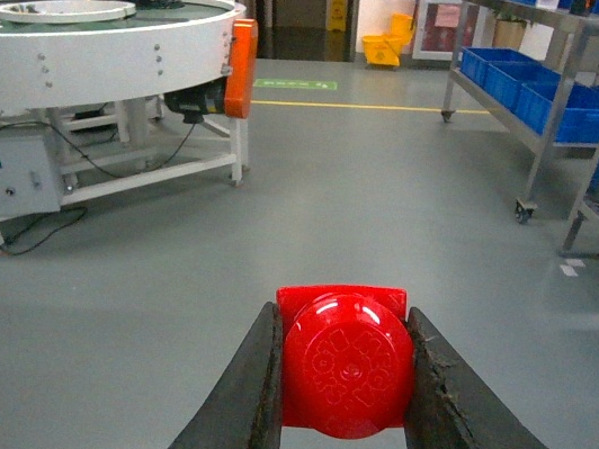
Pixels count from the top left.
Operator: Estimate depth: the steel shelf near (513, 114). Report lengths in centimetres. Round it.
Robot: 238 centimetres
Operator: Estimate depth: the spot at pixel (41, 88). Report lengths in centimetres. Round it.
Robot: 153 centimetres
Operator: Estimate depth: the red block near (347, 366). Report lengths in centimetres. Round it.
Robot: 8 centimetres
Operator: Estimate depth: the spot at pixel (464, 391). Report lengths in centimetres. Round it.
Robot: 7 centimetres
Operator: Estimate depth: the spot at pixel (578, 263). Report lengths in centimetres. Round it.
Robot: 191 centimetres
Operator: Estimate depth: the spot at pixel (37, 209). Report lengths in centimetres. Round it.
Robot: 181 centimetres
